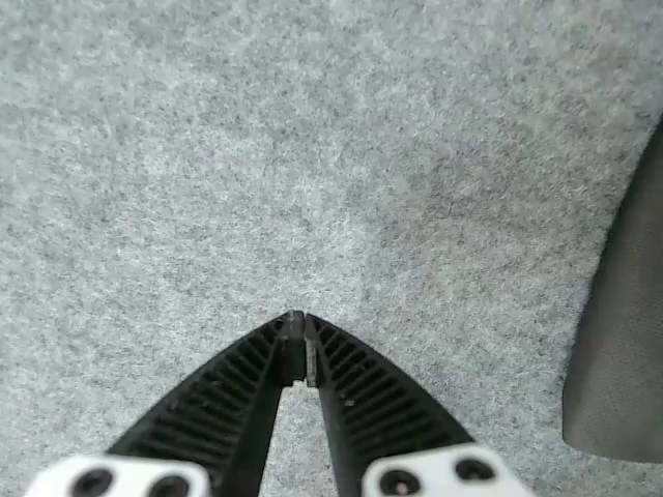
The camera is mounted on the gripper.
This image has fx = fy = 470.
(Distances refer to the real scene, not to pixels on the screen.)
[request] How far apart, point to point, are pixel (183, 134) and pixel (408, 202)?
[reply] Roughly 7.7 centimeters.
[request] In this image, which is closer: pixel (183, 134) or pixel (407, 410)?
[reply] Pixel (407, 410).
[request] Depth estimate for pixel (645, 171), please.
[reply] Roughly 15.1 centimeters.
